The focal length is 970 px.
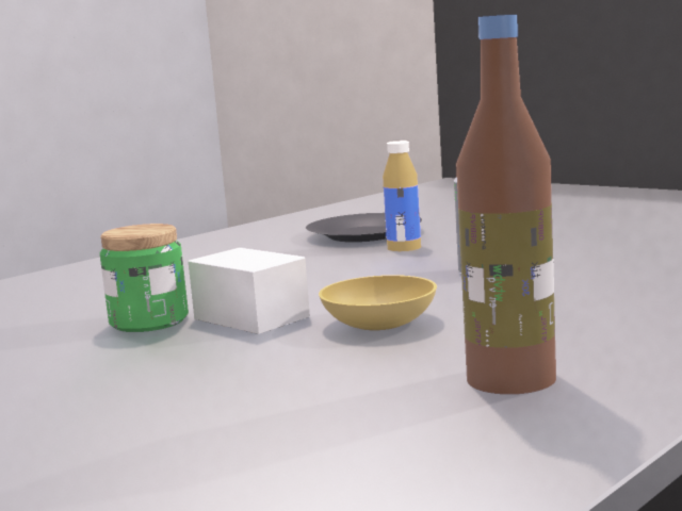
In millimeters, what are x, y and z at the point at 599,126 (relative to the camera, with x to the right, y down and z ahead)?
(479, -240, 1770)

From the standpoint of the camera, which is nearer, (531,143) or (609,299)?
(531,143)

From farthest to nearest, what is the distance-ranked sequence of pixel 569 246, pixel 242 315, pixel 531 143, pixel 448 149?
pixel 448 149 → pixel 569 246 → pixel 242 315 → pixel 531 143

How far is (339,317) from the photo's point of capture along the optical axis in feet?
3.205

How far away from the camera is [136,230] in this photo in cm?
106.3

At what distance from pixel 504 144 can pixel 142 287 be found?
1.506ft

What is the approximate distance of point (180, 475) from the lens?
68.1cm

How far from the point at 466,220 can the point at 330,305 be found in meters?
0.241

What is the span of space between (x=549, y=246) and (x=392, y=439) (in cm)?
20.2

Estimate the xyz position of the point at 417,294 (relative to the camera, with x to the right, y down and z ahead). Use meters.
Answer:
(0.082, 0.042, 1.037)

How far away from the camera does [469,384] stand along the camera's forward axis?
810 millimetres

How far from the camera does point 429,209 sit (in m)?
1.679

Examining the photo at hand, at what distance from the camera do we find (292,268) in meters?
1.030

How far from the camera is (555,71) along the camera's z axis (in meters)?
1.812

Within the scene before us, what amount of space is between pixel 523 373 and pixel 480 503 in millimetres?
194

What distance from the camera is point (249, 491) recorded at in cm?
64.7
